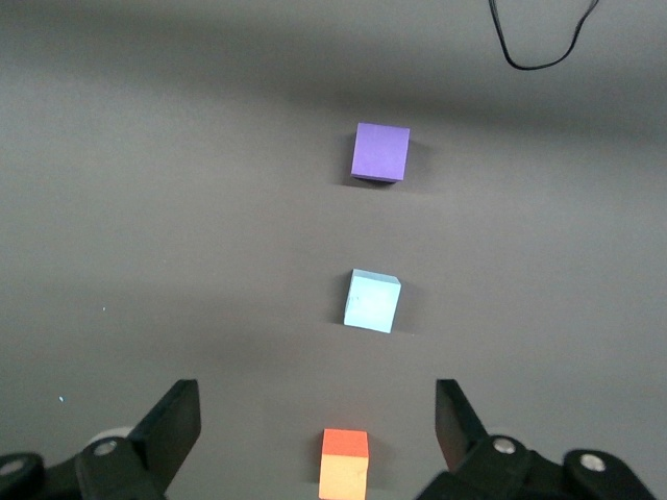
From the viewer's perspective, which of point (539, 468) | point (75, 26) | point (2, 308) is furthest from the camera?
point (2, 308)

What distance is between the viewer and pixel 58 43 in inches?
20.38

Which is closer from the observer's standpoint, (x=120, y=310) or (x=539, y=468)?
(x=539, y=468)

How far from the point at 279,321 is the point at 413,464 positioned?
28.0cm

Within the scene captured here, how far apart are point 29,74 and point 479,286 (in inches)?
25.86

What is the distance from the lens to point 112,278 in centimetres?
55.2

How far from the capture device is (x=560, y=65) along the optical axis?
1.660ft

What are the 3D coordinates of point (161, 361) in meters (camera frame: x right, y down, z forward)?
(-0.246, 0.155, 0.564)

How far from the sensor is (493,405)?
560mm

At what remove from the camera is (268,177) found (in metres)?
0.531

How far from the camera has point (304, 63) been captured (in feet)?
1.684

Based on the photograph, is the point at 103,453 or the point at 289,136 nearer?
the point at 103,453

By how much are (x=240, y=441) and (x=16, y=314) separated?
0.363 m

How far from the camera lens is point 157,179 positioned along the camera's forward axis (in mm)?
535

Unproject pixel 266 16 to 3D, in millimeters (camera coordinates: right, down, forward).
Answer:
(-89, -299, 508)

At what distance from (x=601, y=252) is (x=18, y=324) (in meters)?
0.809

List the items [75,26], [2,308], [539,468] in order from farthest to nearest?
1. [2,308]
2. [75,26]
3. [539,468]

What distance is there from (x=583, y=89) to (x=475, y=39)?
0.151 meters

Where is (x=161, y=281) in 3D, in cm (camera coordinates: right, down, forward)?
(-24.0, 4.1, 55.1)

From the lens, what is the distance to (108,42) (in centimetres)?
51.6

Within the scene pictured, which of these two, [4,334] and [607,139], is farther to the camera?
[4,334]

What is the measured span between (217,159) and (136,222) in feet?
0.461

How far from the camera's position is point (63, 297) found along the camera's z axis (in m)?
0.557
